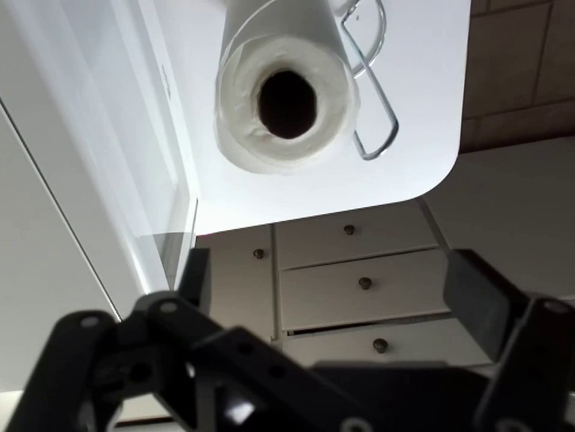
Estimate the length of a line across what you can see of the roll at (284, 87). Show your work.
Real size ≈ 8.8 cm
Endpoints: (216, 87), (356, 87)
Apparent size = 356 - 216 = 140 px
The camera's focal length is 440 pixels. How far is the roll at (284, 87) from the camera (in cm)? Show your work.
Depth = focal length * real size / apparent size = 440 * 8.8 / 140 = 27.7 cm
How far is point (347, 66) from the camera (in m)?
0.271
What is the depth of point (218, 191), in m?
0.666
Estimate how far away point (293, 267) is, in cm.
109.8
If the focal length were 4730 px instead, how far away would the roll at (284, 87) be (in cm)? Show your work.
Depth = focal length * real size / apparent size = 4730 * 8.8 / 140 = 297.3 cm
